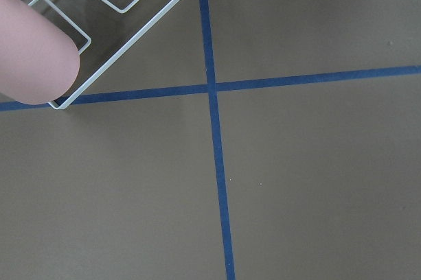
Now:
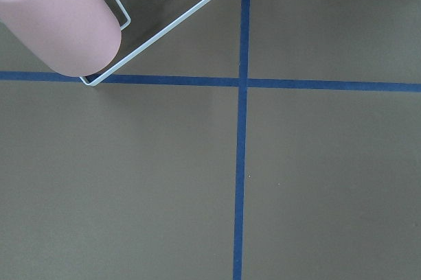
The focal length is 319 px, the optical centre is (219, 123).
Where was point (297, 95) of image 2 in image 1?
[267, 94]
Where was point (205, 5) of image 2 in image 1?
[165, 15]
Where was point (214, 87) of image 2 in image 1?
[184, 96]
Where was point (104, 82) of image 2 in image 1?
[73, 103]
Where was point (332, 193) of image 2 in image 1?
[313, 186]
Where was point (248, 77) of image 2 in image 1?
[216, 81]
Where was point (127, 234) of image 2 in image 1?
[116, 251]
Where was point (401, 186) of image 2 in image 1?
[382, 171]
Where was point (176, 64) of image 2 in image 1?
[143, 78]
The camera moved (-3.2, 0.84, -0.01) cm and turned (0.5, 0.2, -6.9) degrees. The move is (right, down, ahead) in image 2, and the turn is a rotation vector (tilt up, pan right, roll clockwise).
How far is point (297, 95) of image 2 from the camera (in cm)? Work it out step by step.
Same point in image 1: (267, 94)
Lens distortion: small
With the camera's turn undone = (267, 94) rotated by (-0.5, -0.2, 6.9) degrees = (269, 103)
Disparity in x = 269 - 297 = -28 px
Pixels from centre = 269 - 219 = 50 px
Depth = (focal length * move right - pixels from centre * move ahead) / disparity = (319 * (-3.2) - 50 * (-0.01)) / (-28) = (-1020.8 - (-0.5)) / (-28) = -1020.3 / (-28) = 36.4 cm
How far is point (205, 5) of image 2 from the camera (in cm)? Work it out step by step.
Same point in image 1: (165, 15)
Lens distortion: small
With the camera's turn undone = (165, 15) rotated by (-0.5, -0.2, 6.9) degrees = (177, 12)
Disparity in x = 177 - 205 = -28 px
Pixels from centre = 177 - 219 = -42 px
Depth = (focal length * move right - pixels from centre * move ahead) / disparity = (319 * (-3.2) - (-42) * (-0.01)) / (-28) = (-1020.8 - 0.42) / (-28) = -1021.22 / (-28) = 36.5 cm
